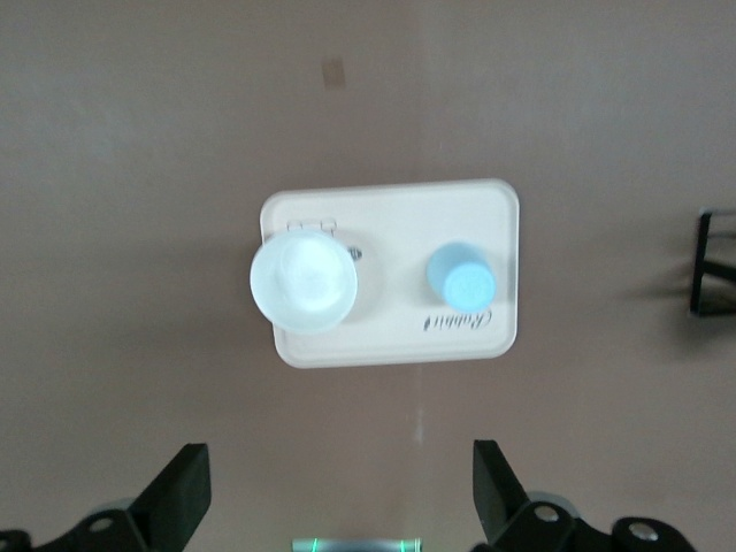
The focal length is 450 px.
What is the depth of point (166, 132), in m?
0.509
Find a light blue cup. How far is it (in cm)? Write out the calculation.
Position in the image: (458, 270)
Opposite edges: (436, 291), (488, 265)
Size in the image = √((488 - 436)² + (291 - 265)²) = 58 px
Real size ≈ 6.0 cm
Depth = focal length × real size / size in the image = 450 × 6.0 / 58 = 46.6 cm
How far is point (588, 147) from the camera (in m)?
0.513
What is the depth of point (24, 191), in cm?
52.5
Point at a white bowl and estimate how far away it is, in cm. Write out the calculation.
Position in the image: (303, 269)
Opposite edges: (251, 281), (357, 281)
Size in the image = 357 - 251 = 106 px
Real size ≈ 11.9 cm
Depth = focal length × real size / size in the image = 450 × 11.9 / 106 = 50.5 cm
